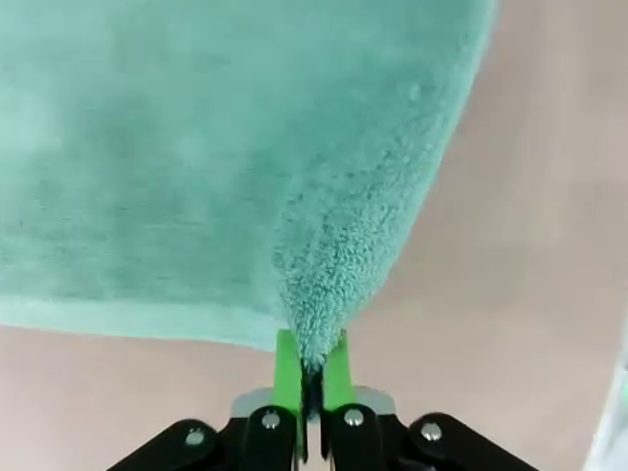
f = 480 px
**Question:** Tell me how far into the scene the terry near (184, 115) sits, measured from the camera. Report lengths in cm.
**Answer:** 21.6cm

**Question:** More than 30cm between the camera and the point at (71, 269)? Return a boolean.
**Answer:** false

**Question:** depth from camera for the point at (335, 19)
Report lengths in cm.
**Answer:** 20.8cm

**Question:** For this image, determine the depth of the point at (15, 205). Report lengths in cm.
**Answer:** 22.2cm

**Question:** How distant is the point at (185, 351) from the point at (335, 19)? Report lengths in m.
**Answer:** 0.183m

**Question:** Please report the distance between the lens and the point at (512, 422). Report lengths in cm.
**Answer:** 26.4cm

